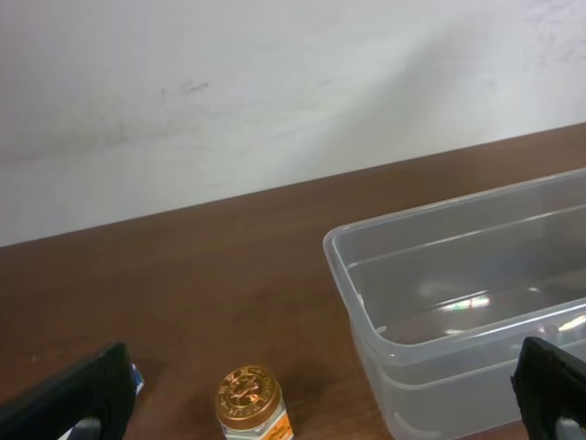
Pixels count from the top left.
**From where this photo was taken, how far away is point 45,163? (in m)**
0.580

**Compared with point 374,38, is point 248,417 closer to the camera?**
yes

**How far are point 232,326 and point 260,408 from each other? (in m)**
0.147

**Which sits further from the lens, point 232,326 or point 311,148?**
point 311,148

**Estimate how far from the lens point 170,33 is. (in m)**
0.528

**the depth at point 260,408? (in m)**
0.231

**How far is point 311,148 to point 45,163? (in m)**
0.376

